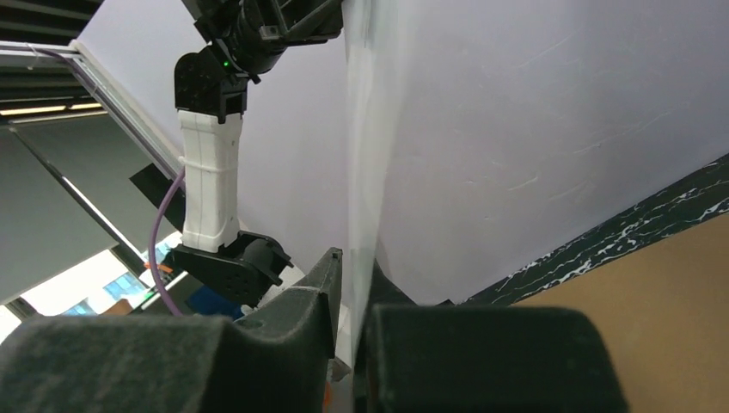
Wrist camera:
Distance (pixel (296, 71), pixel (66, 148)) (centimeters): 327
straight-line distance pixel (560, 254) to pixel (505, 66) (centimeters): 36
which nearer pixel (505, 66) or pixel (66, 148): pixel (505, 66)
